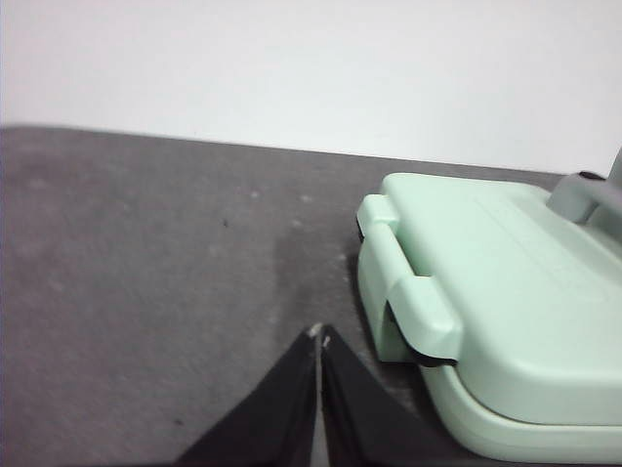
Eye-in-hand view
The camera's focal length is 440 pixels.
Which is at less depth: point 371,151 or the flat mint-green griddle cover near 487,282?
flat mint-green griddle cover near 487,282

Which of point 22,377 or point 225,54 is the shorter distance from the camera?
point 22,377

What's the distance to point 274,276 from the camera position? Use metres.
0.385

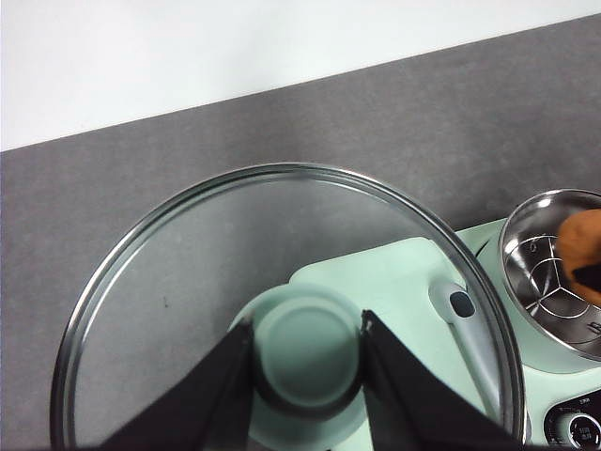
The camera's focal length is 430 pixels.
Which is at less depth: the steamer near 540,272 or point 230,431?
point 230,431

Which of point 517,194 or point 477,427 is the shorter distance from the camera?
point 477,427

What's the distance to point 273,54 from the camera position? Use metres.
0.591

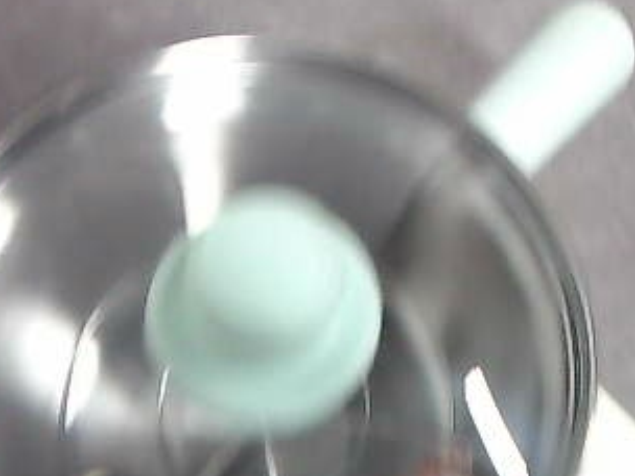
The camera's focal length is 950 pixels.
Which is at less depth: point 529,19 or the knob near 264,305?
knob near 264,305

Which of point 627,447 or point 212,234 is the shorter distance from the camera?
point 212,234

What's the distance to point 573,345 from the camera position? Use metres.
0.224

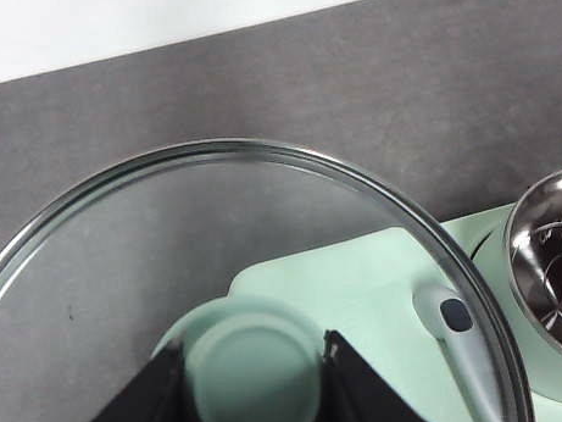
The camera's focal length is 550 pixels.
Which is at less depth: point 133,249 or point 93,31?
point 133,249

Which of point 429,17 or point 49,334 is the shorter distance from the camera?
point 49,334

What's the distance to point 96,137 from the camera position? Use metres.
0.574

